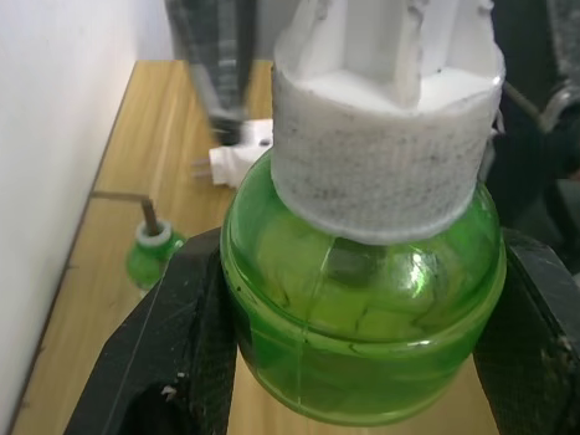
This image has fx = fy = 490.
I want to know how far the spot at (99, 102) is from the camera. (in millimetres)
~425 mm
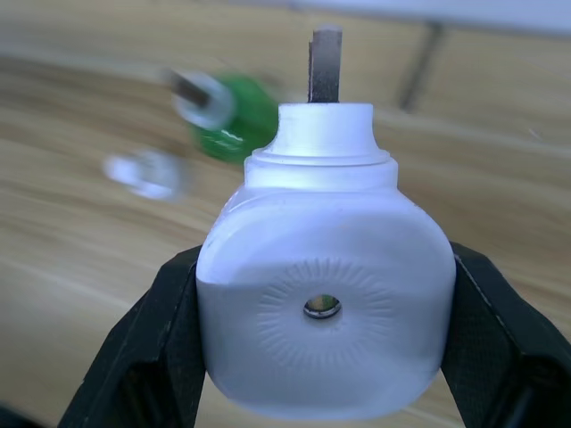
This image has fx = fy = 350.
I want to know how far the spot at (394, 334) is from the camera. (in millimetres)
~77 mm
